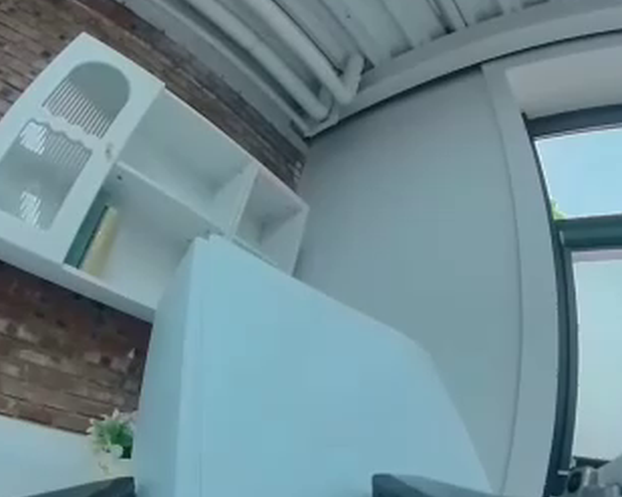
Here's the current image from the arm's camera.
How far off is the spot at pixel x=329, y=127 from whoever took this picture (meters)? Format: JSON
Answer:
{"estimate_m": 1.837}
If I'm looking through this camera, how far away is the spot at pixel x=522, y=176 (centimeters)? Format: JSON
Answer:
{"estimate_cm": 95.6}
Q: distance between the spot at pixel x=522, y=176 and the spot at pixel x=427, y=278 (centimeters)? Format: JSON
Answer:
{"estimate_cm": 47.4}
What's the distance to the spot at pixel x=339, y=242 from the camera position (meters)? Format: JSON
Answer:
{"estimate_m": 1.290}
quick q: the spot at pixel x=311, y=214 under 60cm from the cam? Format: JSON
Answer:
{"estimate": false}
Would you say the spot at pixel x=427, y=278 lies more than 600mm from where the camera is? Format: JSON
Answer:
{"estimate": true}
